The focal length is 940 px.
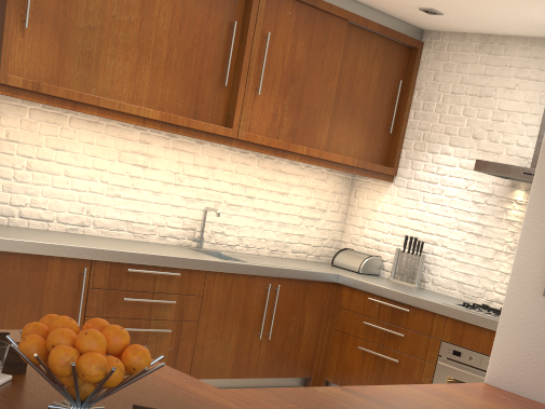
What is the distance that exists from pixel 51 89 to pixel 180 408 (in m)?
3.54

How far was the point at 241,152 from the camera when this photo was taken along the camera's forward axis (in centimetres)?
721

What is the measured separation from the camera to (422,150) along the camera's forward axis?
7.55 metres

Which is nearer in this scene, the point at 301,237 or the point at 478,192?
the point at 478,192

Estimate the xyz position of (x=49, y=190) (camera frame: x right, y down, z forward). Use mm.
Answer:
(-1391, -66, 6225)

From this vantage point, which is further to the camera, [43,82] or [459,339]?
[459,339]

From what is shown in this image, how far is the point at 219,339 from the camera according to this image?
6.52 metres

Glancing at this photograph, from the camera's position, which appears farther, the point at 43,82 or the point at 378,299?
the point at 378,299

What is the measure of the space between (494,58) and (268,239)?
84.0 inches

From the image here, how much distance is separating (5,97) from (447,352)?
319 cm

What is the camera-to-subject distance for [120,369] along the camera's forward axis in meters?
2.15

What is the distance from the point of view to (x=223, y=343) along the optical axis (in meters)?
6.56

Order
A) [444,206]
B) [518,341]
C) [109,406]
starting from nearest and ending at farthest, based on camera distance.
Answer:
[109,406], [518,341], [444,206]

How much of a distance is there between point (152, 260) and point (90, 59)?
1192 mm

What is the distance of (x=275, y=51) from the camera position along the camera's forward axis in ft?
22.1

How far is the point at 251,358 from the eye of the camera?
6751 millimetres

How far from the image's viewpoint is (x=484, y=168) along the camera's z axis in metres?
6.53

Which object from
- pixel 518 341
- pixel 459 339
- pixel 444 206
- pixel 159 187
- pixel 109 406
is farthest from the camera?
pixel 444 206

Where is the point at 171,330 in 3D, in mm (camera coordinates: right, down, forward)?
(-665, 810, 6189)

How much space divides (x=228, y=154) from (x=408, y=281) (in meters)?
1.66

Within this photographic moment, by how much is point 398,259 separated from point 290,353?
1.18m

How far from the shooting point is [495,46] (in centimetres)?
717

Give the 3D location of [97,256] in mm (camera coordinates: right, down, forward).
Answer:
(-1034, 313, 5779)
